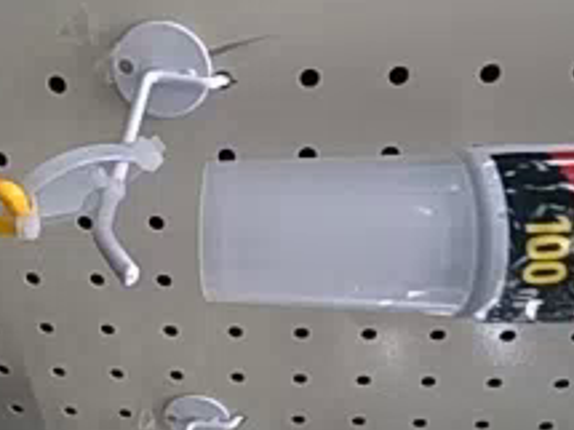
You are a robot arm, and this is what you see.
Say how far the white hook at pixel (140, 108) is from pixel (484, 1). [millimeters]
109 millimeters

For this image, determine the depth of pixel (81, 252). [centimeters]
23.2 centimeters

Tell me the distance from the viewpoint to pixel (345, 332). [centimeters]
25.8 centimeters

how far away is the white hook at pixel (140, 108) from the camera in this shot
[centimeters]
16.3 centimeters

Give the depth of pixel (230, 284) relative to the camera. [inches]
4.5 inches

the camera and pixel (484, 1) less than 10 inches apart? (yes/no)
Yes

